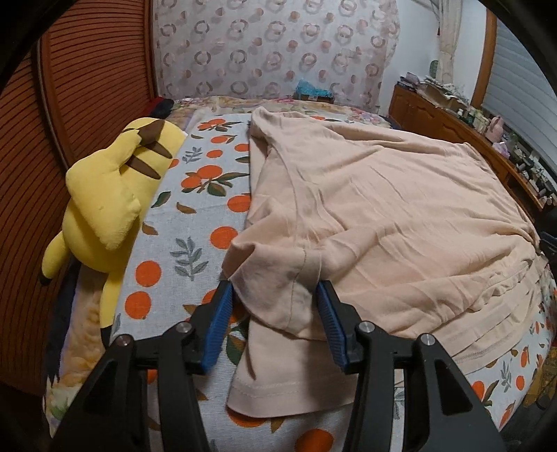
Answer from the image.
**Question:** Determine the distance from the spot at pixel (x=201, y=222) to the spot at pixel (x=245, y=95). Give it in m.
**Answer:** Approximately 2.015 meters.

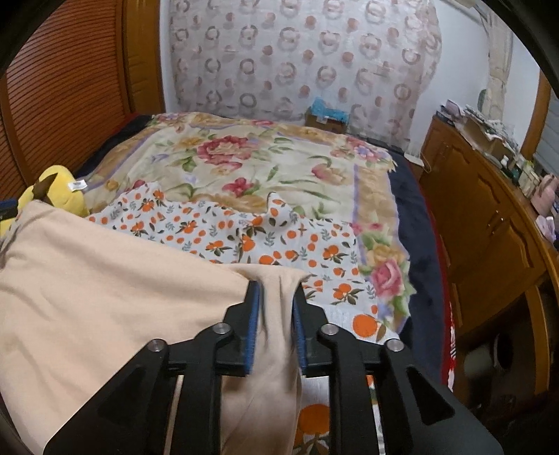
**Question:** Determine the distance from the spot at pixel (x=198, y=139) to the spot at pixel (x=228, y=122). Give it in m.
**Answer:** Approximately 0.229 meters.

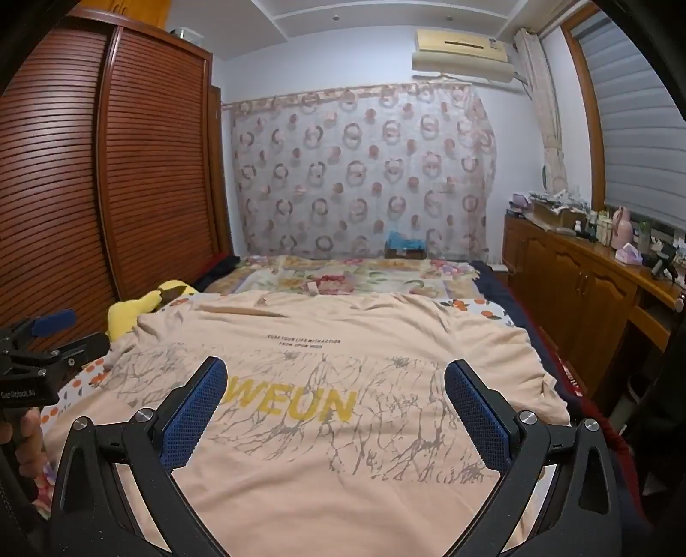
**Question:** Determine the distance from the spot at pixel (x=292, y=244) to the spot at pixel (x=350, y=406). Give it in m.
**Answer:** Approximately 2.178 meters.

